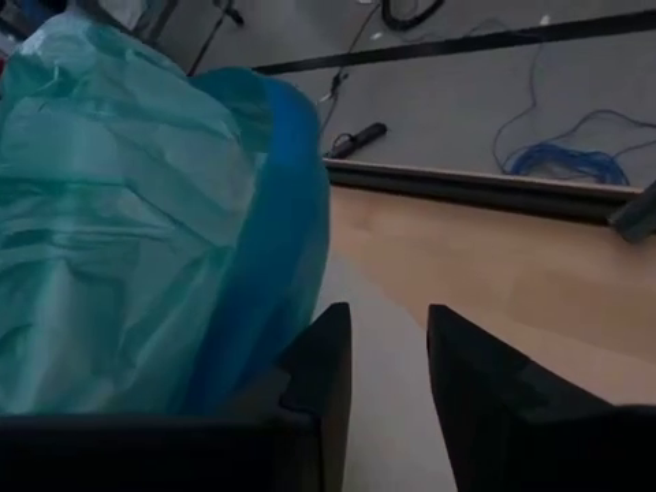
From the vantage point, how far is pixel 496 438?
0.062 metres

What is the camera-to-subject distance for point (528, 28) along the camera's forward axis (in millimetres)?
1478

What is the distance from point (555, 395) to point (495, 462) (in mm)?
14

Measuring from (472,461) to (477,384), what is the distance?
0.015 meters

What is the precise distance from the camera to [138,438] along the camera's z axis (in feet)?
0.111

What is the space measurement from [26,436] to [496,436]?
5.7cm

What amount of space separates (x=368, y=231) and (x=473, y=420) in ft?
1.351

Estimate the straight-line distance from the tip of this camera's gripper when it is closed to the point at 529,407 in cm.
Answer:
5.3

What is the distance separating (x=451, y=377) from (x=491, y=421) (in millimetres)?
17

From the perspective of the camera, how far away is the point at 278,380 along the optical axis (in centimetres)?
6.6

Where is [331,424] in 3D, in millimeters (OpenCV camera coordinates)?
(1, 29, 71)

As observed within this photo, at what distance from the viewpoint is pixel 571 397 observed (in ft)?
0.191

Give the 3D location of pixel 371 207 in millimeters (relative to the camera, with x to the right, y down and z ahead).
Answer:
(50, -44, 493)

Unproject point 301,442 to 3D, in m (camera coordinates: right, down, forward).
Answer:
(-0.003, 0.023, 0.050)

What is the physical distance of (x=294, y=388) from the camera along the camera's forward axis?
0.208ft

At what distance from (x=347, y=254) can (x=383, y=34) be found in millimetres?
1827

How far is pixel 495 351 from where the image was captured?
0.074 m

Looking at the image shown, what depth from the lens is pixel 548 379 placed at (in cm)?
6.4

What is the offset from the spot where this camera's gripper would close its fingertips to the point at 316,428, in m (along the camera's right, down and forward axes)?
(-0.018, 0.006, -0.050)

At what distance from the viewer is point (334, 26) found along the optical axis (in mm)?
2248

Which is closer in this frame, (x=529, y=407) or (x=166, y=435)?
(x=166, y=435)
